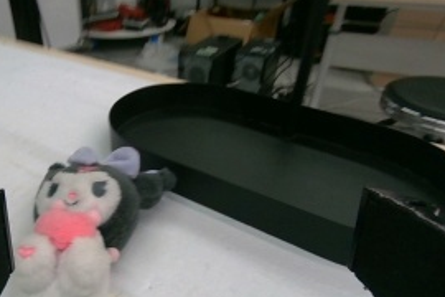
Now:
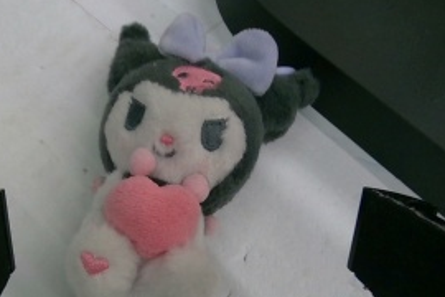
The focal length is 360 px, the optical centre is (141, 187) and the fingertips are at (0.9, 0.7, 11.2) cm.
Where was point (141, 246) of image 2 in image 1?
[56, 239]
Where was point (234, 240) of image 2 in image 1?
[139, 277]
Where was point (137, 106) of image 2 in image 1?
[54, 185]
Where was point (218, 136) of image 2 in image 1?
[102, 188]
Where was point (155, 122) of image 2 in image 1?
[64, 188]
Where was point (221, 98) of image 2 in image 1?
[102, 171]
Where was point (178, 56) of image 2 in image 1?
[79, 163]
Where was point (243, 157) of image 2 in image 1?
[121, 199]
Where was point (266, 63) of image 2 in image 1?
[131, 160]
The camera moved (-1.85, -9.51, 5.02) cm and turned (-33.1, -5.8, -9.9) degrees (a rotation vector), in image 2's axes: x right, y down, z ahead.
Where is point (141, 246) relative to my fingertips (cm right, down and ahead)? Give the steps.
Same point in image 1: (56, 239)
Lens distortion: small
Corrected for the turn = (56, 239) rotated by (33.1, 5.8, 9.9) degrees = (99, 8)
Disparity in y = 8 − 246 = -238 px
Pixels from centre = 8 − 187 = -179 px
Depth = (focal length × move down − pixels from centre × move ahead) ÷ disparity = (360 × (-9.51) − (-179) × 5.02) ÷ (-238) = (-3423.6 − (-898.58)) ÷ (-238) = -2525.02 ÷ (-238) = 10.6 cm
Right of the camera = (x − centre x) × depth ÷ focal length = (141 − 141) × 10.6 ÷ 360 = 0.0 cm
Down from the camera = (y − centre y) × depth ÷ focal length = (246 − 187) × 10.6 ÷ 360 = 1.7 cm
From the fingertips = (right, down, depth) − fingertips = (0.0, 1.7, 10.6) − (0.9, 0.7, 11.2) = (-0.9, 1.0, -0.6) cm
Between the fingers? yes
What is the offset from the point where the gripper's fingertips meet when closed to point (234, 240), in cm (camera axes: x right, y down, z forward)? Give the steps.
Same point in image 1: (139, 277)
Lens distortion: small
Corrected for the turn = (139, 277) rotated by (33.1, 5.8, 9.9) degrees = (180, 65)
Disparity in y = 65 − 240 = -175 px
Pixels from centre = 65 − 187 = -122 px
Depth = (focal length × move down − pixels from centre × move ahead) ÷ disparity = (360 × (-9.51) − (-122) × 5.02) ÷ (-175) = (-3423.6 − (-612.44)) ÷ (-175) = -2811.16 ÷ (-175) = 16.1 cm
Right of the camera = (x − centre x) × depth ÷ focal length = (234 − 141) × 16.1 ÷ 360 = 4.2 cm
Down from the camera = (y − centre y) × depth ÷ focal length = (240 − 187) × 16.1 ÷ 360 = 2.4 cm
From the fingertips = (right, down, depth) − fingertips = (4.2, 2.4, 16.1) − (0.9, 0.7, 11.2) = (3.3, 1.7, 4.9) cm
Between the fingers? no
